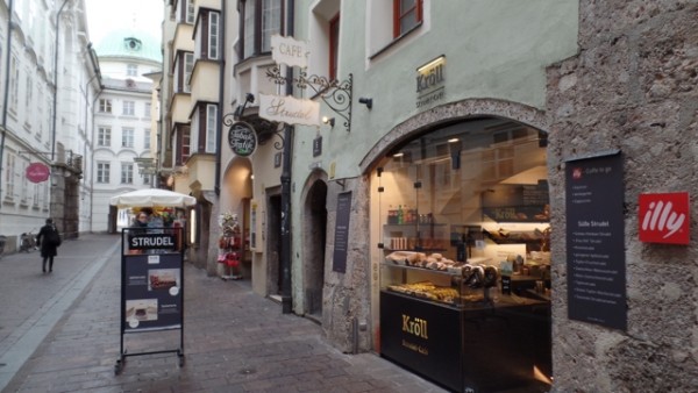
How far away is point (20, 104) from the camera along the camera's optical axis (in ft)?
76.5

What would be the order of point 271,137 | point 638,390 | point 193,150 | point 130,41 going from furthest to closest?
point 130,41
point 193,150
point 271,137
point 638,390

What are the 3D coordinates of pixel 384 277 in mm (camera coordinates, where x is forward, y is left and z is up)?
(6812, -467, -1065)

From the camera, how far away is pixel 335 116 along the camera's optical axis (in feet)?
26.3

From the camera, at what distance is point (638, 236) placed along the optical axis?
3.29 m

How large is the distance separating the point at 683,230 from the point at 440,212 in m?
3.64

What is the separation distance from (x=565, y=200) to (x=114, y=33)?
70776 millimetres

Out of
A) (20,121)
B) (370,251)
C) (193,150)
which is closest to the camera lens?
(370,251)

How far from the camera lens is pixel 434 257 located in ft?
20.6

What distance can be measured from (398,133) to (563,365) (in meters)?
3.25

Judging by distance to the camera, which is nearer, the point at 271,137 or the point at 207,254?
the point at 271,137

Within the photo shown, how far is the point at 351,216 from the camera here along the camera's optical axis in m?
7.07

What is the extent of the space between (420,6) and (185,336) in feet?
19.0

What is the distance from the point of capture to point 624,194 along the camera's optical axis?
3385 millimetres

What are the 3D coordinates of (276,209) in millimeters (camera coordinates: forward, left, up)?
(11680, 1642, -302)

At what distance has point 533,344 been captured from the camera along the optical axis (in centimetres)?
541

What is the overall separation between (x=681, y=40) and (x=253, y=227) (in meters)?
10.8

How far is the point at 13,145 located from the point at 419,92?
22613mm

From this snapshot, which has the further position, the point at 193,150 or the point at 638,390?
the point at 193,150

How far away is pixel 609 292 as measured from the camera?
137 inches

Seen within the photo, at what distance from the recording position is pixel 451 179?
6.27 metres

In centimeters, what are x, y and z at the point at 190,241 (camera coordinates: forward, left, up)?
(2266, 696, -196)
